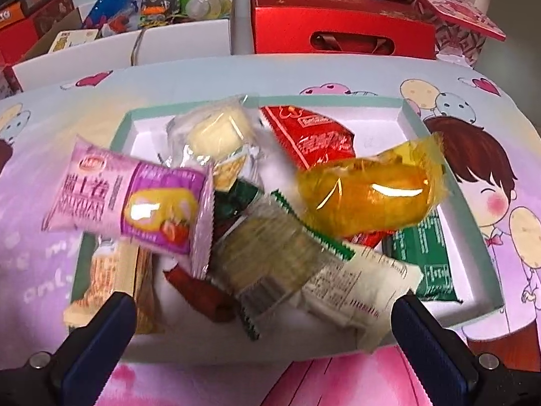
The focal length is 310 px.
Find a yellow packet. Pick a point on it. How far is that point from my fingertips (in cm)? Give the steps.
Where the fingertips would meet: pixel (263, 289), depth ≈ 12.9 cm
Yellow packet: pixel (387, 191), depth ≈ 16.8 cm
Ahead = object depth - fingertip depth = 16.8 - 12.9 = 3.9 cm
Right of the fingertips ≈ 7.2 cm
Down from the fingertips ≈ -4.4 cm
Total distance = √(ahead² + right² + down²) = √(3.9² + 7.2² + (-4.4)²) = 9.3 cm
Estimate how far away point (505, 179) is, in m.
0.247
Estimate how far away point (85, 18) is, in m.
0.547
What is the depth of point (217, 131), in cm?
23.8
